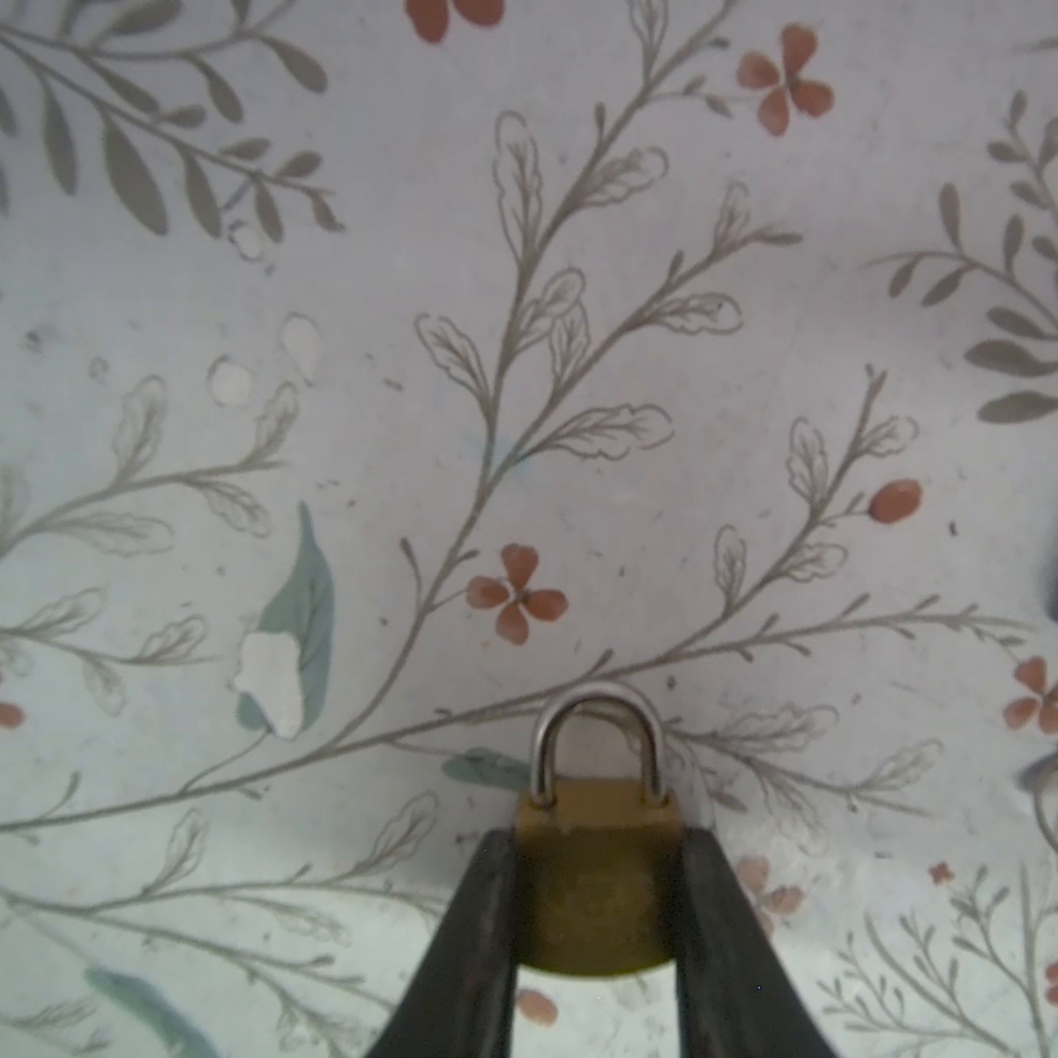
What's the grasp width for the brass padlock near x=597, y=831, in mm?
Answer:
24 mm.
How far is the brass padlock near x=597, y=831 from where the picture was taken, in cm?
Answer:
8.3 cm.
